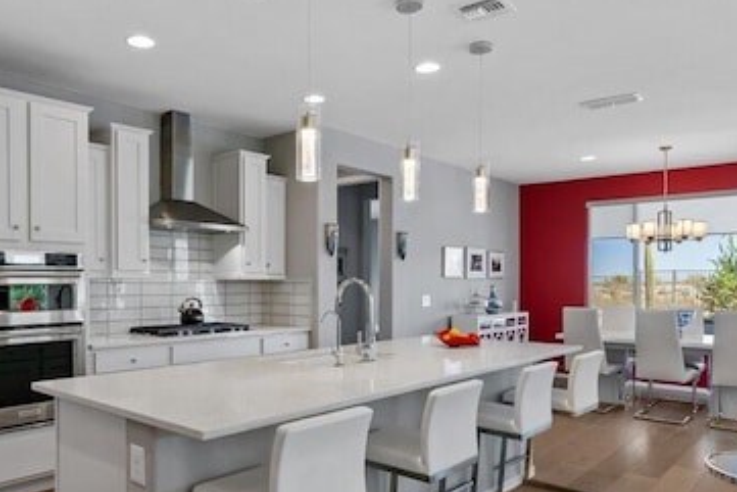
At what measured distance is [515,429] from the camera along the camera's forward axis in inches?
120

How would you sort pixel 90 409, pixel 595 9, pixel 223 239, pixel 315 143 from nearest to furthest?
pixel 90 409, pixel 315 143, pixel 595 9, pixel 223 239

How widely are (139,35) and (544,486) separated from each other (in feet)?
11.7

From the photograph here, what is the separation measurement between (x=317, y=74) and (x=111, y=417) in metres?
2.80

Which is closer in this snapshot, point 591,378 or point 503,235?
point 591,378

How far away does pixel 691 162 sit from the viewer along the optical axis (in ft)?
24.2

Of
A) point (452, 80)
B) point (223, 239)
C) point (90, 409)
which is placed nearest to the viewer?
point (90, 409)

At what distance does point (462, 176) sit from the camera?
7.74 m

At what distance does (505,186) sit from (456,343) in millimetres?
5221

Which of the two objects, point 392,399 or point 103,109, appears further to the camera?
point 103,109

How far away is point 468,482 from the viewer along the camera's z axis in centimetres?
339

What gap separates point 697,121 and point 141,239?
4.59m

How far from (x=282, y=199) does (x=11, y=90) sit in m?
2.51

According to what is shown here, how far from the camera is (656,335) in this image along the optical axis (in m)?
6.14

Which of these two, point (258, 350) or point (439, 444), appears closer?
point (439, 444)

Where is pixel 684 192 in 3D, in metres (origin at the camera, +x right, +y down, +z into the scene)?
(3.56, -0.57, 7.70)

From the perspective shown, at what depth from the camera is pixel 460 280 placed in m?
7.66

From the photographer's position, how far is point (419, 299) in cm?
687

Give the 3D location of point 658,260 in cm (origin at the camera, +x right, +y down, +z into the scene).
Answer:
(344, 21, 799)

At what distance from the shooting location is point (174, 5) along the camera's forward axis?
3.06 m

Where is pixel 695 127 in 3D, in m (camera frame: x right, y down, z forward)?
(2.75, -0.98, 5.80)

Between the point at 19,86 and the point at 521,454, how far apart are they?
4037 millimetres

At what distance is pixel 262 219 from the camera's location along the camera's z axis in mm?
5312
